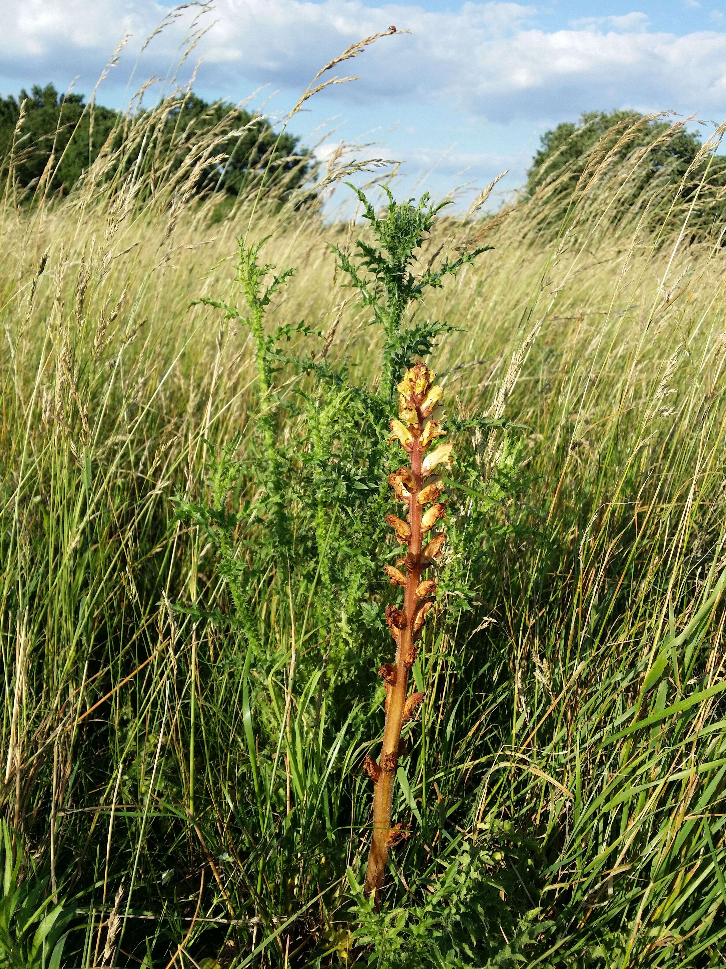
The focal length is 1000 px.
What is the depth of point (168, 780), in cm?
131.6
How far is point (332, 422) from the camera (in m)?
1.35
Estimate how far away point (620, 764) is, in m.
1.22
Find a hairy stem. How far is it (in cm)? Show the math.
Location: (397, 689)
Opposite edges: (377, 902), (416, 429)
Apparent span = √((416 − 377)² + (902 − 429)²) = 475 px
Physical span ≈ 47.0 cm
Depth = focal length × physical span / apparent span = 1000 × 47.0 / 475 = 98.9 cm
